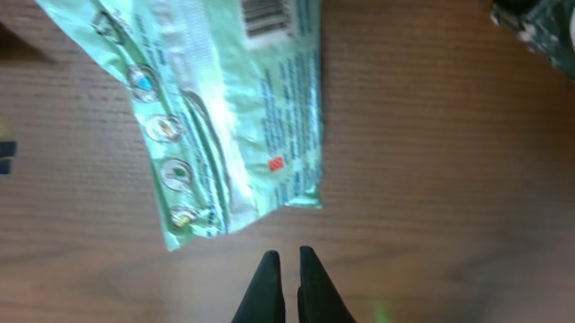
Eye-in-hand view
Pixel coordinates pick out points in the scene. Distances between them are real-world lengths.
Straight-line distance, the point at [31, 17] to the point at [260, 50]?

78 millimetres.

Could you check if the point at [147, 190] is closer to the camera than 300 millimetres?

Yep.

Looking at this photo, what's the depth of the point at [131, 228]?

189 millimetres.

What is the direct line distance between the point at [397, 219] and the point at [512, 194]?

64 millimetres.

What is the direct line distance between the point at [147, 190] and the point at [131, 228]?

31 millimetres.

